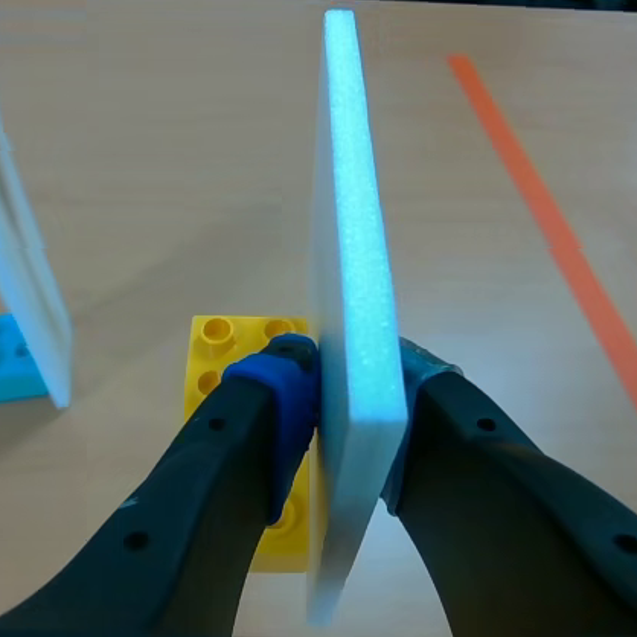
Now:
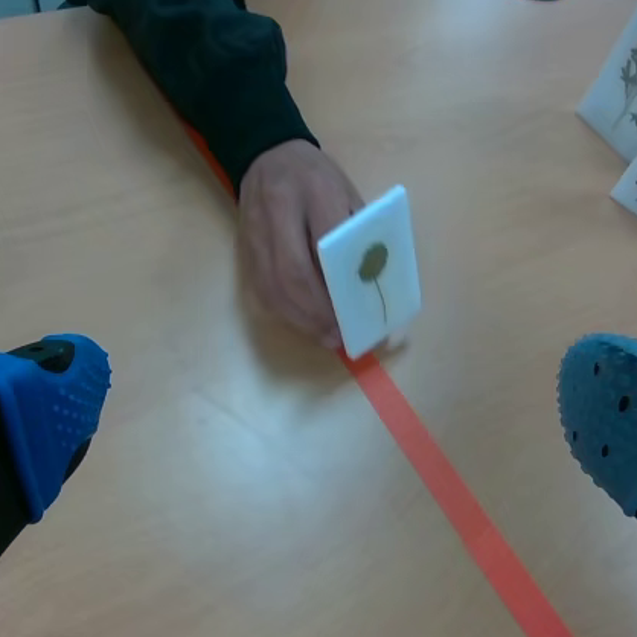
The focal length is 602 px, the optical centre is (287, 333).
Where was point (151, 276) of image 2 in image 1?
[442, 298]
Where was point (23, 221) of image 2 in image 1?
[311, 197]
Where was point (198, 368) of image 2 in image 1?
hidden
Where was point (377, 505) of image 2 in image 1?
out of view
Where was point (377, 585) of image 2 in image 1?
out of view
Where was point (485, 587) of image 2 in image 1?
out of view
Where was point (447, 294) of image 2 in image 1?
out of view
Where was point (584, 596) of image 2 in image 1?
out of view
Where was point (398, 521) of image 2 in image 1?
out of view
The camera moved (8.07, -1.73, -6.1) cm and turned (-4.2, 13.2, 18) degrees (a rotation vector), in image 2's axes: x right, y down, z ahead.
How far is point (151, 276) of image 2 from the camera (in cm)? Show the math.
In image 1: (442, 298)
Lens distortion: small
Corrected for the turn = (442, 298) rotated by (4.2, -13.2, -18) degrees = (278, 232)
Disparity in x = 278 - 151 = 127 px
Pixels from centre = 278 - 287 = -9 px
Depth = (focal length * move right - pixels from centre * move ahead) / disparity = (602 * 8.07 - (-9) * (-6.1)) / 127 = (4858.14 - 54.9) / 127 = 4803.24 / 127 = 37.8 cm
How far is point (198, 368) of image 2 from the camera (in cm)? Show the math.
In image 1: hidden, so can't triangulate
Depth by eye ~ 34.1 cm
